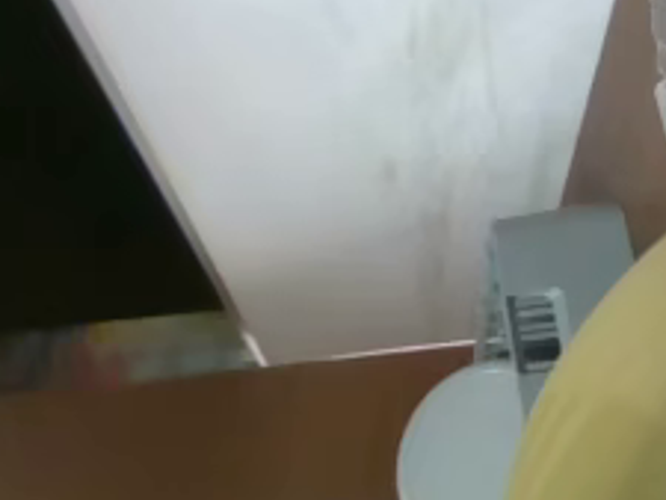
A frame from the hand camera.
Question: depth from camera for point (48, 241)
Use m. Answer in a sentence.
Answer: It's about 1.30 m away.

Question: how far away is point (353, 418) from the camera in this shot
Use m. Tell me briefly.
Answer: About 1.32 m.

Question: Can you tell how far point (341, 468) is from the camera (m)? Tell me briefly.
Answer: Roughly 1.29 m from the viewpoint.

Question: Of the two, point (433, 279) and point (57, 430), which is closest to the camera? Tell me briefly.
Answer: Going with point (433, 279).

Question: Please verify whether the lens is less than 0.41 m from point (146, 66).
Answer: No

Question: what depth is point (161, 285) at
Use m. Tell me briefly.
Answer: Looks like 1.31 m.

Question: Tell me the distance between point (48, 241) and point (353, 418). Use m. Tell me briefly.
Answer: Best guess: 0.46 m.

